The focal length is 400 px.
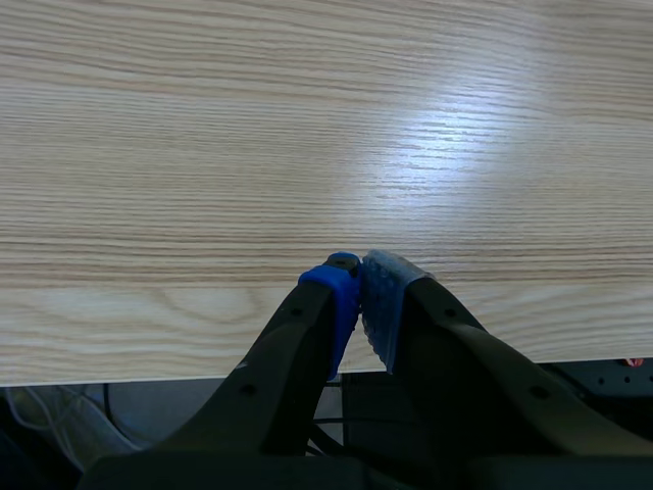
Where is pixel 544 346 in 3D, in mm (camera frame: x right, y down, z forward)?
(95, 41, 176)

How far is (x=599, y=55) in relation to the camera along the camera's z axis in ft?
0.714

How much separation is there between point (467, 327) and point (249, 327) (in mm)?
97

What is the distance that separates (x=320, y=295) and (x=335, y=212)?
0.080m

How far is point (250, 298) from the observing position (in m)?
0.160

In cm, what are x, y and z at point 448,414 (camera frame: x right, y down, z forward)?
(2.5, 3.4, 8.4)

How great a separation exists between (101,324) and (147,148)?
73 mm

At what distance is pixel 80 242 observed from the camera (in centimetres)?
15.4

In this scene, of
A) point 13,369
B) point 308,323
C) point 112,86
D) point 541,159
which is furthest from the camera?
point 541,159

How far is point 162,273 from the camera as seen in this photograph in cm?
15.7

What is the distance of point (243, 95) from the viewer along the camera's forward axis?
0.179m

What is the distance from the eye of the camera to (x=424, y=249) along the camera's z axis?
0.580ft

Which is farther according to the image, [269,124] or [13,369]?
[269,124]

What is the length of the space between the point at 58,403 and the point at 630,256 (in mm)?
912

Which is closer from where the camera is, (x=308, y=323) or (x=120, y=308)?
(x=308, y=323)

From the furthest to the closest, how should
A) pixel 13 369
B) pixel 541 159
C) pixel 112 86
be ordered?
pixel 541 159, pixel 112 86, pixel 13 369

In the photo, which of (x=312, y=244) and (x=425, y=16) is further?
(x=425, y=16)

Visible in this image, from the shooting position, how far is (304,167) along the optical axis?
0.176 m

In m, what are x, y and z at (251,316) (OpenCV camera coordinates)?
(-0.031, 0.025, 0.159)

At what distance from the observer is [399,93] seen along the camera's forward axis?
0.192 m

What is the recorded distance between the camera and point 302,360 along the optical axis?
8.0 cm

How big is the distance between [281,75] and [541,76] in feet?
0.445

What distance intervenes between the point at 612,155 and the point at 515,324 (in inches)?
4.22
